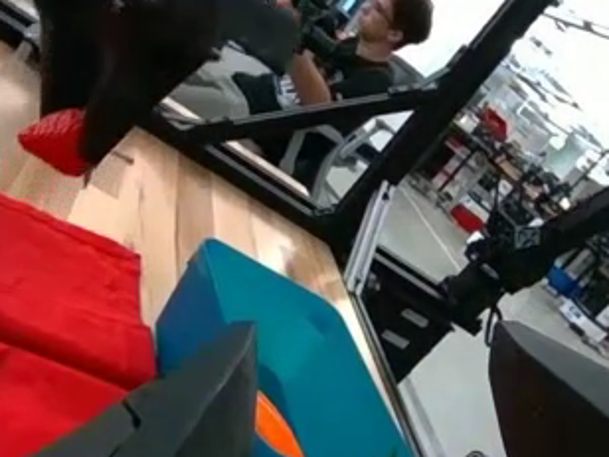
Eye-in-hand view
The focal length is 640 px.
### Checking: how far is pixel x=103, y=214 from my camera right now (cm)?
51.7 centimeters.

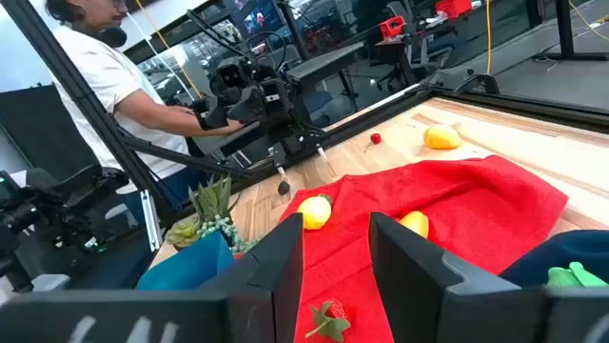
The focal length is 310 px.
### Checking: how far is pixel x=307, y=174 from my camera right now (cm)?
68.2 centimeters.

